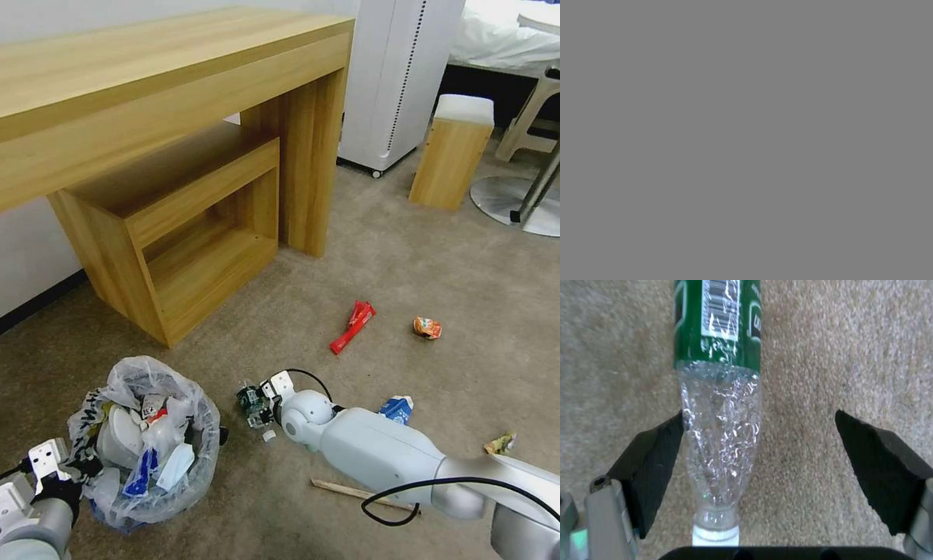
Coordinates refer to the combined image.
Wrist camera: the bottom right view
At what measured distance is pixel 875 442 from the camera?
9.2 centimetres

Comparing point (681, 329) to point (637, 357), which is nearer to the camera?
point (681, 329)

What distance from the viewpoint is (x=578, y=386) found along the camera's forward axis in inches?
6.08

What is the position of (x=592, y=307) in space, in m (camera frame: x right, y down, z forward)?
(-0.131, -0.071, 0.162)

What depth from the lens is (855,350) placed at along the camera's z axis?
164 millimetres

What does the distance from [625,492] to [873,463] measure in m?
0.110

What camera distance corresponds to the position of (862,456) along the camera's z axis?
10.1 cm

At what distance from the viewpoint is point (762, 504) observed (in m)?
0.150

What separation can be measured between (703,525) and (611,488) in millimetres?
65

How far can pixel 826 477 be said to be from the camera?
0.500 ft

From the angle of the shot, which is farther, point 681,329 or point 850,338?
point 850,338

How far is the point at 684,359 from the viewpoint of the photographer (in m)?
0.111

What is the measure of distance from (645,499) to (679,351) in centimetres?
6.5

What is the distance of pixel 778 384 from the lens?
160 millimetres

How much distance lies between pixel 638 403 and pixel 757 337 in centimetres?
10.3

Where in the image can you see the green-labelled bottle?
(719, 396)

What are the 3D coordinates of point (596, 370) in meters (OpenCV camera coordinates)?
(-0.124, -0.030, 0.156)

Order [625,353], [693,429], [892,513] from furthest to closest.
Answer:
[625,353] > [693,429] > [892,513]
